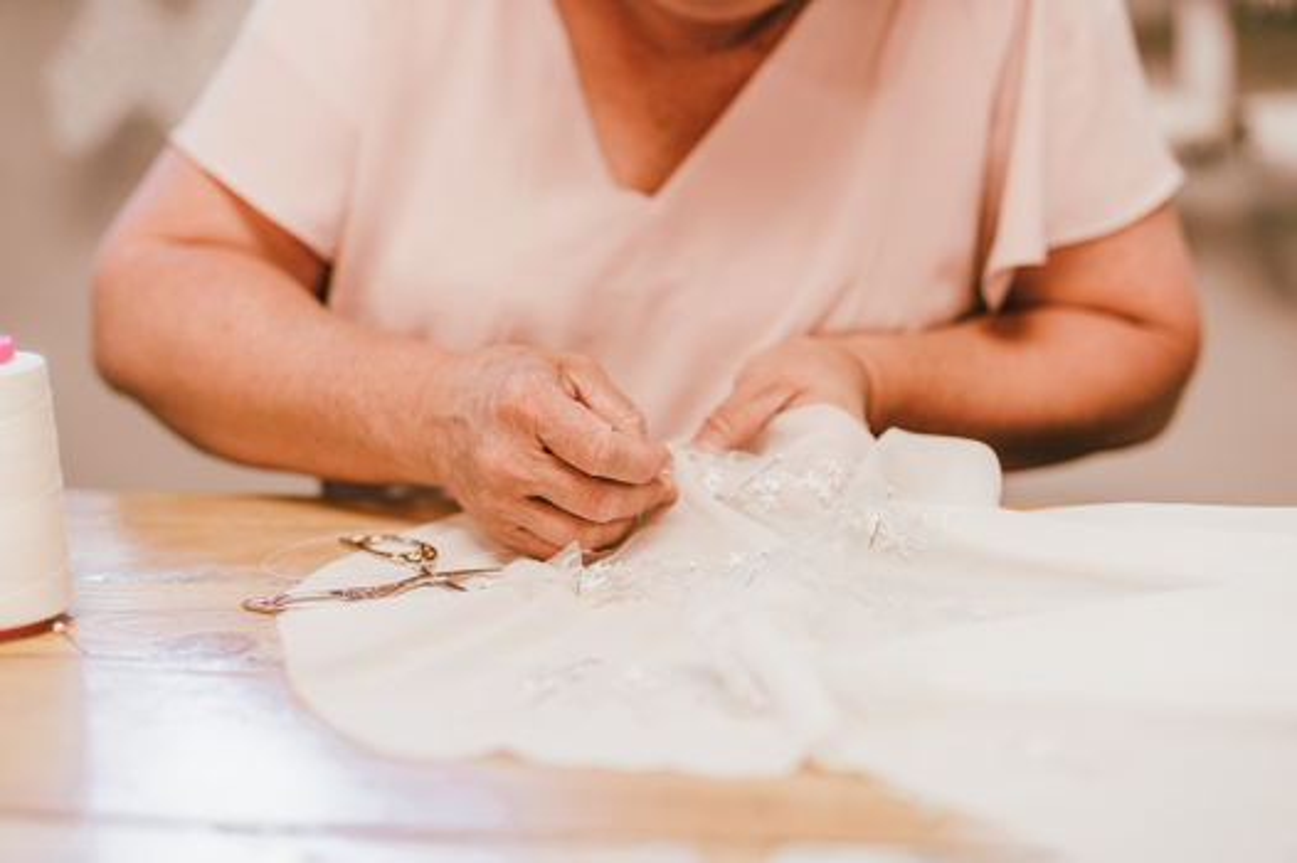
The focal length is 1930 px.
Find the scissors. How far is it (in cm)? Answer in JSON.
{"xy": [388, 553], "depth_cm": 78.3}
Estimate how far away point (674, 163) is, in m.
0.951
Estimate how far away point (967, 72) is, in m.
0.956
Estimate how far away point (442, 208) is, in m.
0.936
